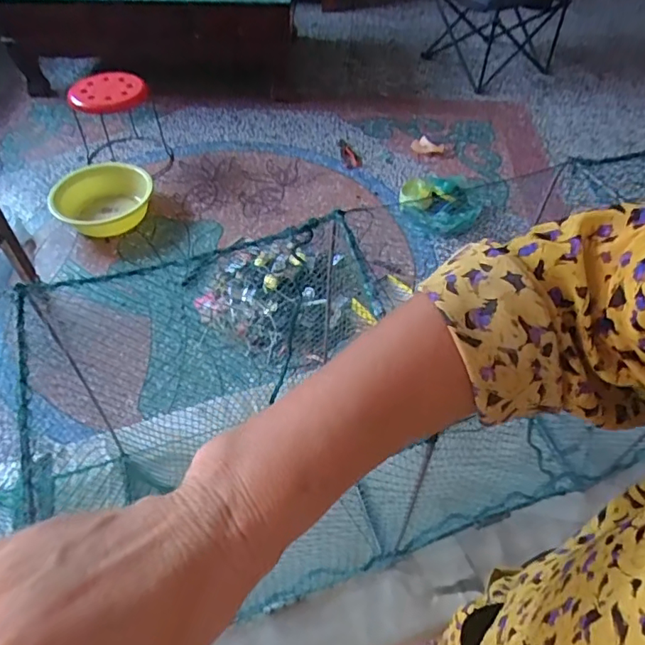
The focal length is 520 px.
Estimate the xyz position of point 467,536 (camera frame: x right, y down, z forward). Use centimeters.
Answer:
(14.1, 20.8, 50.4)

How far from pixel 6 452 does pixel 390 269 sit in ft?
3.806

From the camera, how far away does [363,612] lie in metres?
0.470

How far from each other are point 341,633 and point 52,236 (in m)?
1.632

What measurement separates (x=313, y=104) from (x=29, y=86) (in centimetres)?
116.4

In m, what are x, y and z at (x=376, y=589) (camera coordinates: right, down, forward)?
(0.051, 0.249, 0.483)

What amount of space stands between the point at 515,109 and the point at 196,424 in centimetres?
216.9

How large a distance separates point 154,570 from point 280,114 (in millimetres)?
2246

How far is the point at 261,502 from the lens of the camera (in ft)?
0.620

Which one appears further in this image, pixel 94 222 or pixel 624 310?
pixel 94 222

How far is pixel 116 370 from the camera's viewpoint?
4.749 ft

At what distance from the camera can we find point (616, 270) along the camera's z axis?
21.9cm

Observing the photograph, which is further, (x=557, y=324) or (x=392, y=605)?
(x=392, y=605)

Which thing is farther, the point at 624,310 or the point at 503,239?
the point at 503,239

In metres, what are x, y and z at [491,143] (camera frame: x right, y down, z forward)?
(0.736, -0.779, 2.261)

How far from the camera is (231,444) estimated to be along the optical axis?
0.208 metres

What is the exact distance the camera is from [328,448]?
0.659 ft

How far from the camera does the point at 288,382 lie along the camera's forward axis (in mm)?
1448

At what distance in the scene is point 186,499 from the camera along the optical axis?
19.4cm

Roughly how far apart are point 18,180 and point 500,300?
2081 mm

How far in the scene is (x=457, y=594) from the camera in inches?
18.74

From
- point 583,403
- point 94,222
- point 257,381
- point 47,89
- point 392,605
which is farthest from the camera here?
point 47,89

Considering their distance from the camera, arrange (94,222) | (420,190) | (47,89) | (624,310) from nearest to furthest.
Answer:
(624,310) → (94,222) → (420,190) → (47,89)
